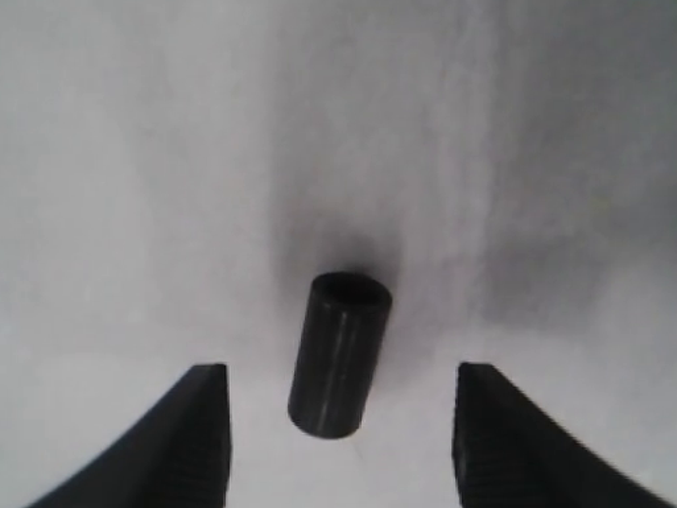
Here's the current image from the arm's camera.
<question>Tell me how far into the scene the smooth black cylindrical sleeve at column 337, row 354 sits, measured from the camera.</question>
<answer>0.139 m.</answer>
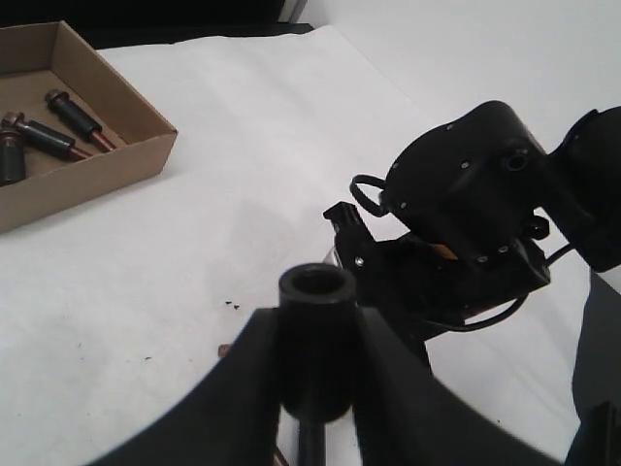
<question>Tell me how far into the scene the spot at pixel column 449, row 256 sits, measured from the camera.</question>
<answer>0.259 m.</answer>
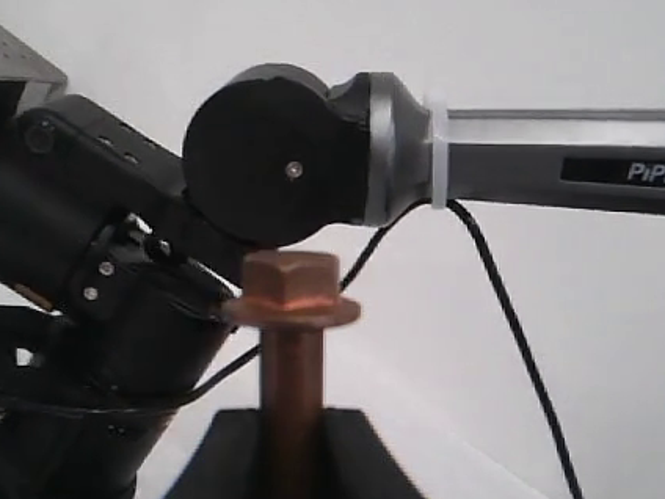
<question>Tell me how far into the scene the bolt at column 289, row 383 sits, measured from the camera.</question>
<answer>0.104 m.</answer>
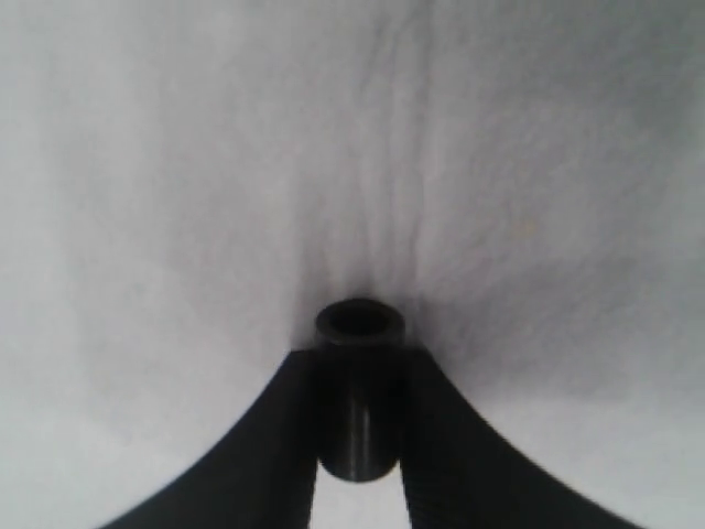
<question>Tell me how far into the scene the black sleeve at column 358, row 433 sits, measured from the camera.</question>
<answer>0.107 m.</answer>
